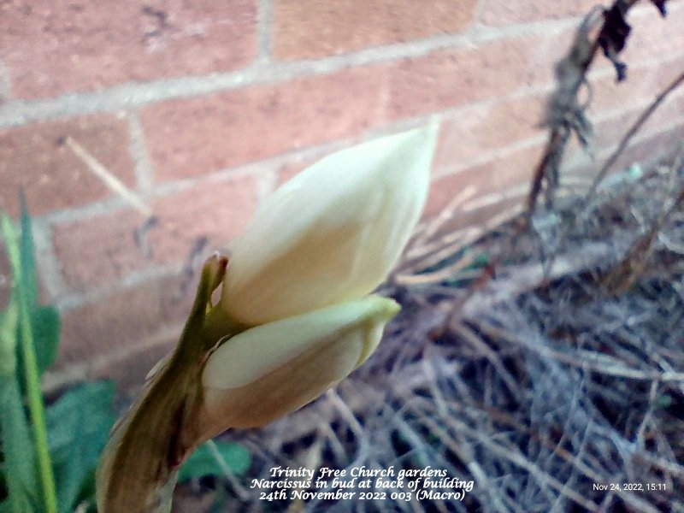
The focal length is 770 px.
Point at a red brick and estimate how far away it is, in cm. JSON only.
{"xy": [262, 120], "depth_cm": 64.3}
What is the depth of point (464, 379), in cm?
77.9
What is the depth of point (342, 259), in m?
0.332
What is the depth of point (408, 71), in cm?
71.2
